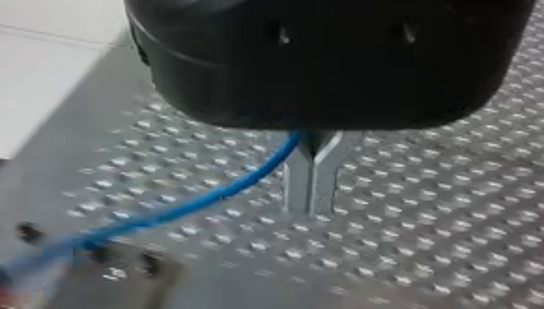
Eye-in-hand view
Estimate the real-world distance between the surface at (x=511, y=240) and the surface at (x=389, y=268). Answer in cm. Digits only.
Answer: 7.7
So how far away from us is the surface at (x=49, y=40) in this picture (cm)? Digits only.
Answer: 170.7
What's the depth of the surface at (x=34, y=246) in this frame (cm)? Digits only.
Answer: 29.8
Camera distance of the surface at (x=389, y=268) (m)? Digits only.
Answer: 0.304
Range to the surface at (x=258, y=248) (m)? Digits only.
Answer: 0.309
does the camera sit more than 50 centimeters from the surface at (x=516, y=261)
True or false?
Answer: false
